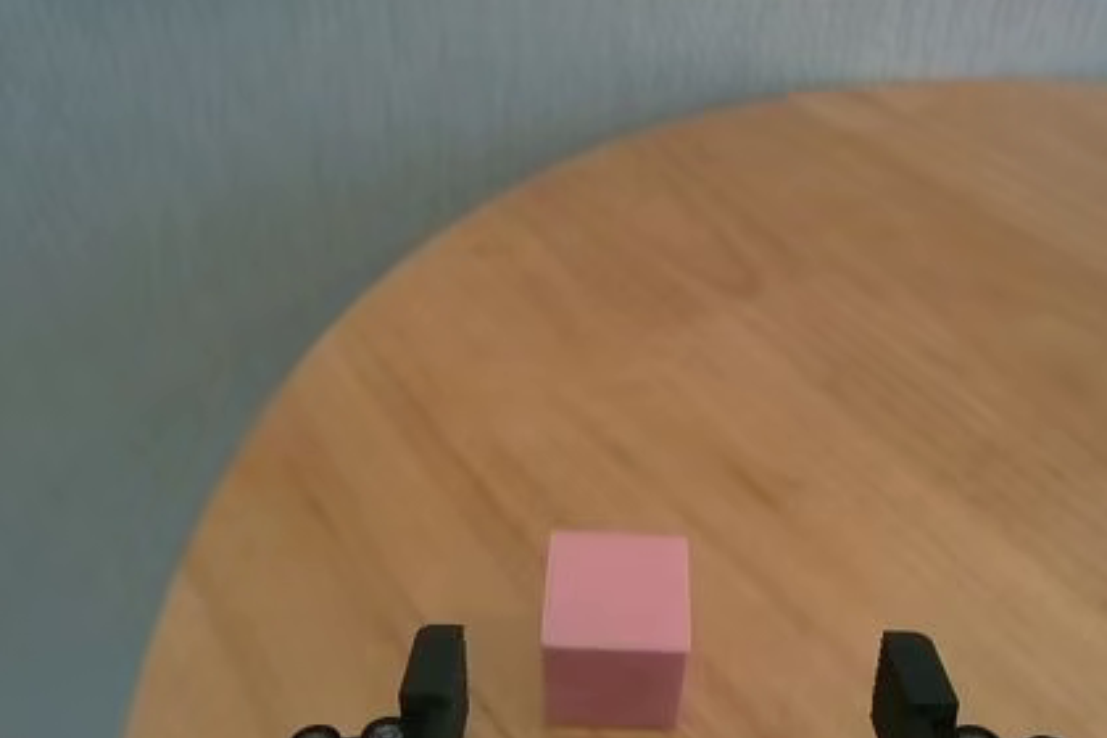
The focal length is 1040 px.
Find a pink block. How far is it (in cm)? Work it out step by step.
Position in the image: (615, 596)
Opposite edges: (615, 533), (615, 726)
Size in pixels = 726 − 533 = 193 px
Real size ≈ 4.1 cm
Depth = focal length × real size / size in pixels = 1040 × 4.1 / 193 = 22.1 cm
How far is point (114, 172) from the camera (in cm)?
46.1
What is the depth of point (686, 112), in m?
0.473
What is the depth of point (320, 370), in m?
0.313
